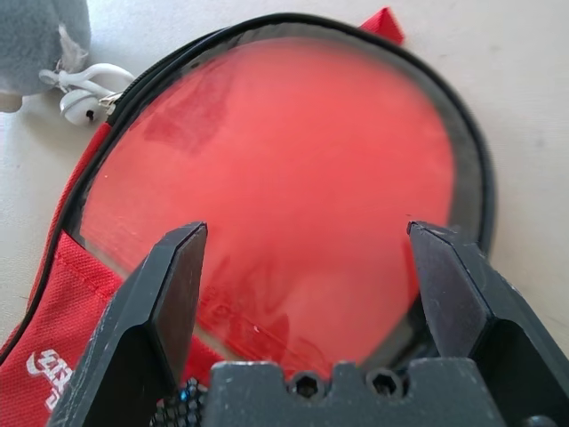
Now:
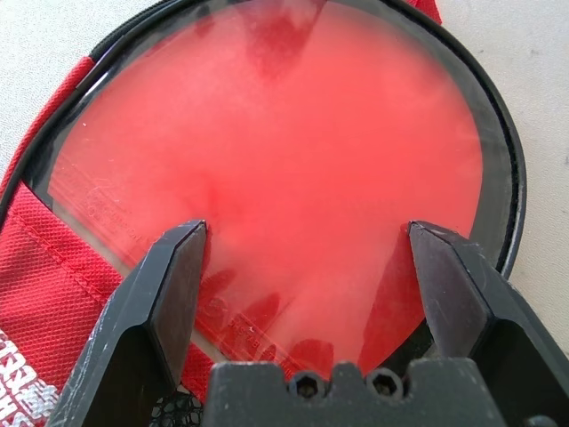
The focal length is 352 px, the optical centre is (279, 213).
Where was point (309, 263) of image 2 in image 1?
[303, 264]
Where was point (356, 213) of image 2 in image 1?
[341, 214]
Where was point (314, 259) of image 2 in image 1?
[307, 260]
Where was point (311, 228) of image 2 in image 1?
[302, 233]
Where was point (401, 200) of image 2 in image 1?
[381, 198]
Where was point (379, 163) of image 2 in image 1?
[357, 168]
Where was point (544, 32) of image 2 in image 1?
[500, 29]
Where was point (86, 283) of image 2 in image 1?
hidden
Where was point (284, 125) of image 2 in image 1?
[269, 148]
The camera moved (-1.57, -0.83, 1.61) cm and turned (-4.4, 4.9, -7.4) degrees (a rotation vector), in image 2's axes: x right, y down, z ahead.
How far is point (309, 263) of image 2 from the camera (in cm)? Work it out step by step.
Same point in image 1: (303, 264)
Lens distortion: small
Without the rotation = (303, 264) rotated by (4.4, -4.9, 7.4) degrees = (268, 237)
Disparity in x = 268 - 309 = -41 px
Pixels from centre = 268 - 279 = -11 px
Depth = (focal length · move right - pixels from centre · move ahead) / disparity = (352 · (-1.57) - (-11) · 1.61) / (-41) = (-552.64 - (-17.71)) / (-41) = -534.93 / (-41) = 13.0 cm
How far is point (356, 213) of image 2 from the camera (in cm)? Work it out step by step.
Same point in image 1: (341, 214)
Lens distortion: small
Without the rotation = (341, 214) rotated by (4.4, -4.9, 7.4) degrees = (312, 193)
Disparity in x = 312 - 356 = -44 px
Pixels from centre = 312 - 279 = 33 px
Depth = (focal length · move right - pixels from centre · move ahead) / disparity = (352 · (-1.57) - 33 · 1.61) / (-44) = (-552.64 - 53.13) / (-44) = -605.77 / (-44) = 13.8 cm
